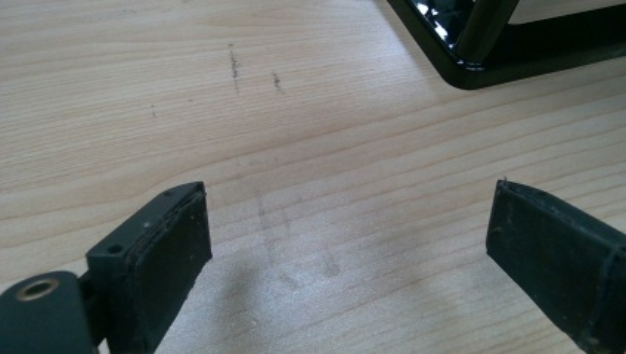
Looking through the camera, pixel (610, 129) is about 15 cm away.
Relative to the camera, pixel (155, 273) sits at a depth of 7 cm.
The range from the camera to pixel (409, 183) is 13 cm.
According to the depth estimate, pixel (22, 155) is 14 cm from the camera.
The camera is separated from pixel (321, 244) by 12 cm.
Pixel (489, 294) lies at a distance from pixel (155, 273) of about 11 cm.
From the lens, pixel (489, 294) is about 11 cm away.
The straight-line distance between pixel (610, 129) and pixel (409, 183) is 10 cm.
